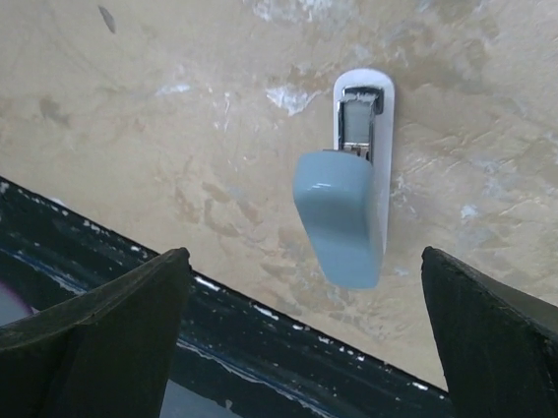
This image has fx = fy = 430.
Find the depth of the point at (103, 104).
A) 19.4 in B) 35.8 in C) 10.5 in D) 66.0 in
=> C
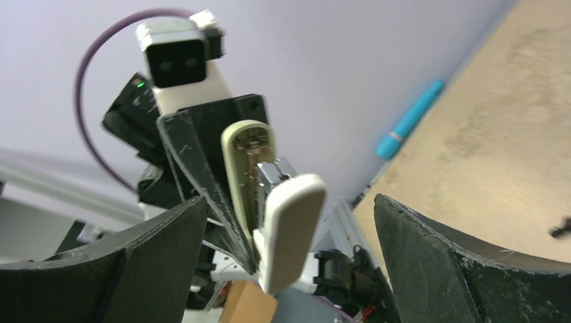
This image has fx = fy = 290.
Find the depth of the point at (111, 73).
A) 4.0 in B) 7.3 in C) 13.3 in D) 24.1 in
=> D
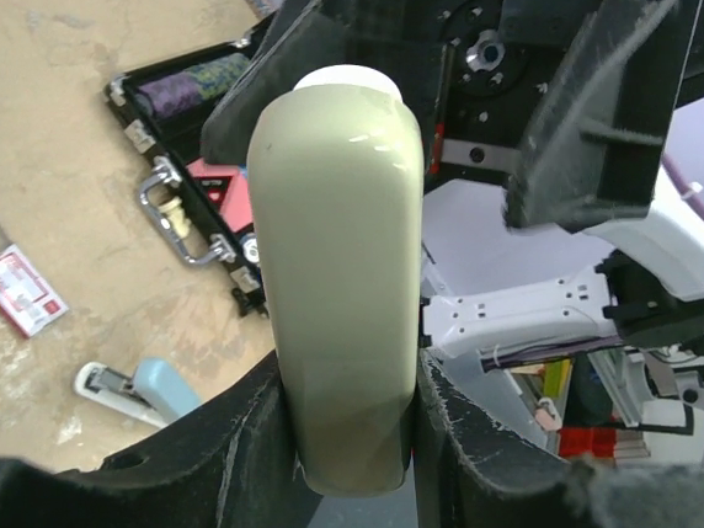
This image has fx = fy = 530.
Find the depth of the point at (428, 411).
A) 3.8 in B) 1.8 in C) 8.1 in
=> A
